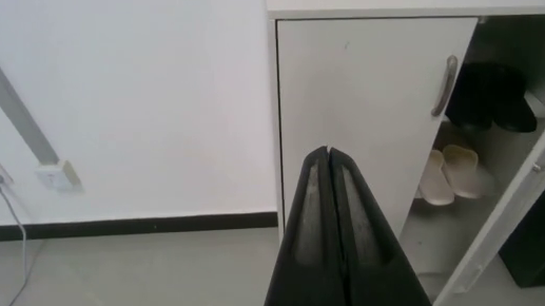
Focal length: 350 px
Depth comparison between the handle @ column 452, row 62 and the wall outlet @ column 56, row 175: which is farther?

The wall outlet.

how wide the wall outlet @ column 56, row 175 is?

~9.1 centimeters.

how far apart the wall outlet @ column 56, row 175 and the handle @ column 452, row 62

~97.4 centimeters.

